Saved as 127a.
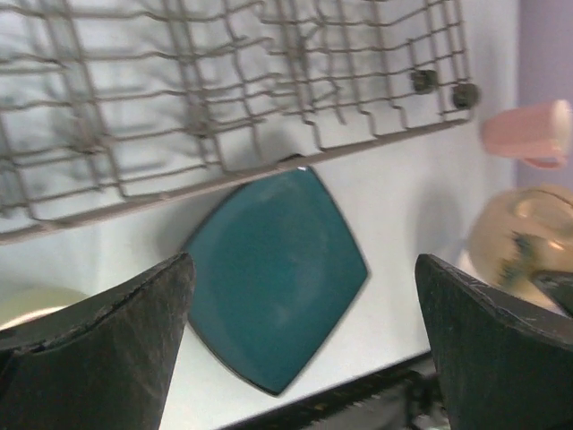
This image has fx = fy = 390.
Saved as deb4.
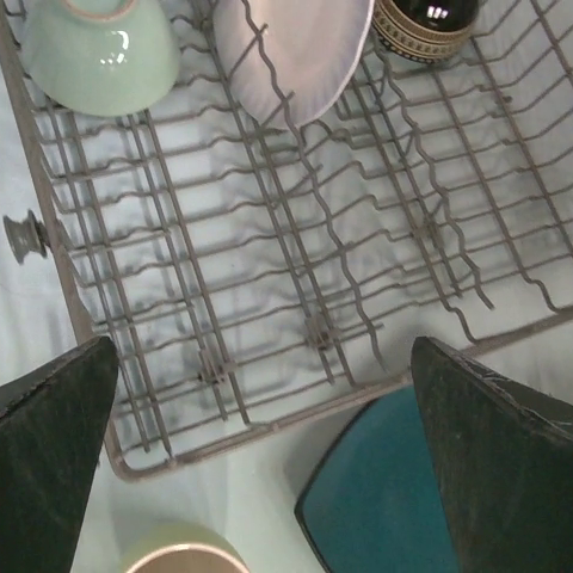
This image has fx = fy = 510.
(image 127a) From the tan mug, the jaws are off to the left as seen in the photo.
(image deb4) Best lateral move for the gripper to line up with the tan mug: left.
